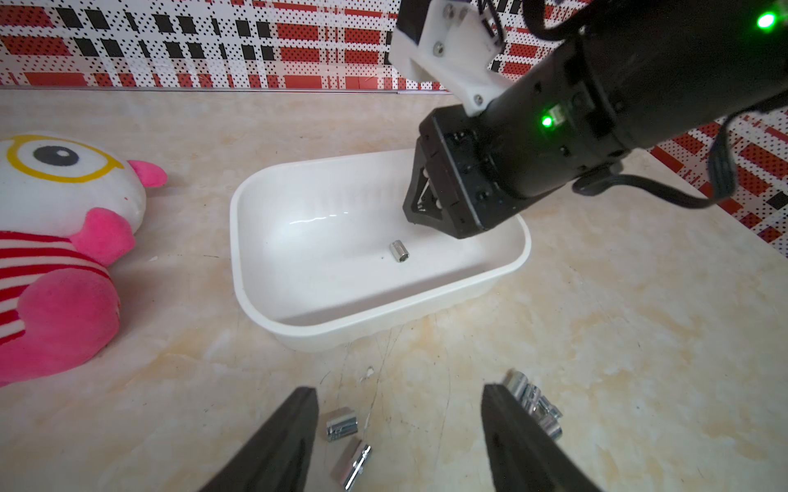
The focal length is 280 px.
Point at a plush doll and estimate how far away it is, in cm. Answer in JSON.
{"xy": [72, 195], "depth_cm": 19.4}
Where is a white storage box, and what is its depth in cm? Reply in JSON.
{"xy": [324, 288], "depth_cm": 25.9}
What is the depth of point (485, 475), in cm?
19.3
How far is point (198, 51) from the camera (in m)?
0.46
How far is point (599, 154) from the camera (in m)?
0.12
